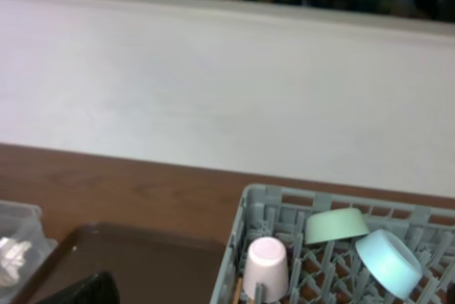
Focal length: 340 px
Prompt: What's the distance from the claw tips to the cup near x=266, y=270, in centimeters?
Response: 41.5 centimeters

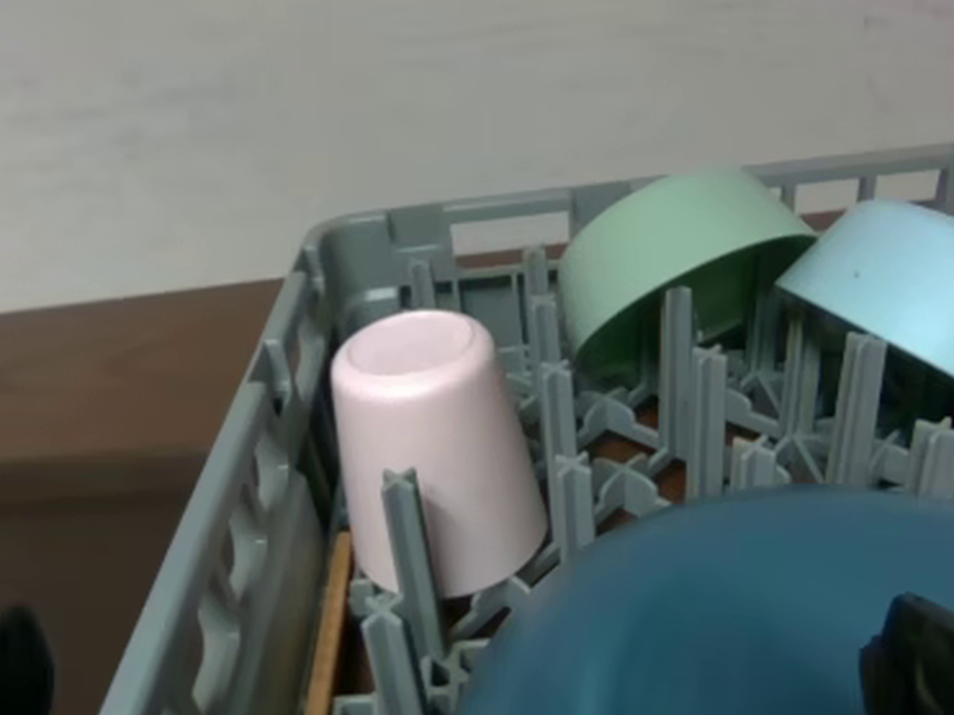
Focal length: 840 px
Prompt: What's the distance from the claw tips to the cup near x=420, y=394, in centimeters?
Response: 17.3 centimeters

